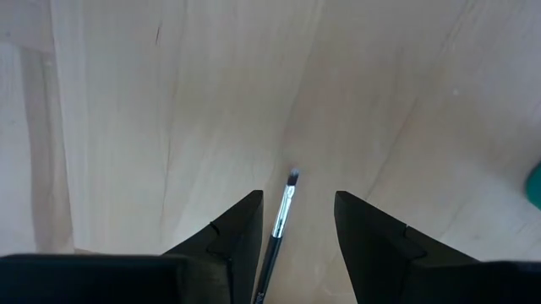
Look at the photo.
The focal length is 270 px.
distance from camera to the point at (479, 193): 0.13 meters
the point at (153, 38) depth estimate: 0.10 meters
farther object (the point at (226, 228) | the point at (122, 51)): the point at (122, 51)
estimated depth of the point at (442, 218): 0.14 meters
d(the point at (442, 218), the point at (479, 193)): 0.02 meters
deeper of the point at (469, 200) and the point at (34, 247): the point at (34, 247)
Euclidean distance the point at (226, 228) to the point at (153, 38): 0.08 meters
